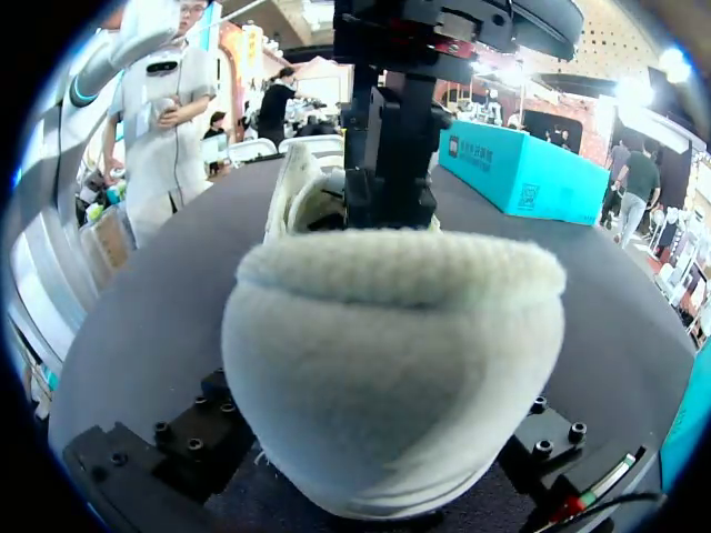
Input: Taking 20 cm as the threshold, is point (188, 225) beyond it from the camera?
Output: Yes
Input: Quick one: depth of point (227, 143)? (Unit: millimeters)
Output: ~1883 mm
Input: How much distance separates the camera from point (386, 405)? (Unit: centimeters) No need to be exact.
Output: ~4 cm
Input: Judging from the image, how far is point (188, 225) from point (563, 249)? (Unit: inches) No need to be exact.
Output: ~24 in
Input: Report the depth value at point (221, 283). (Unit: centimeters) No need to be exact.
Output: ~19 cm
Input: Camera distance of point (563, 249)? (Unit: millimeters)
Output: ~257 mm
